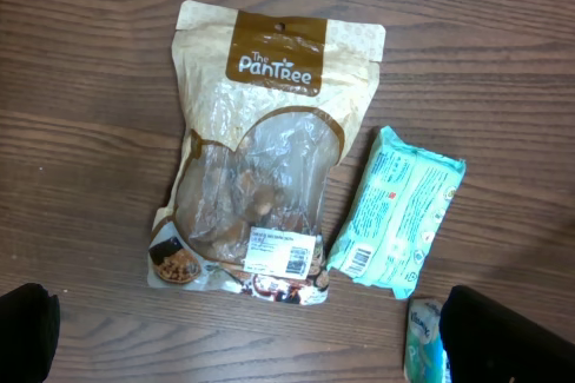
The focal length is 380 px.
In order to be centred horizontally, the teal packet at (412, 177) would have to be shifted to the left.
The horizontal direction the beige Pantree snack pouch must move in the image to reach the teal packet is right.
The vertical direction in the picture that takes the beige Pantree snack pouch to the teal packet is down.
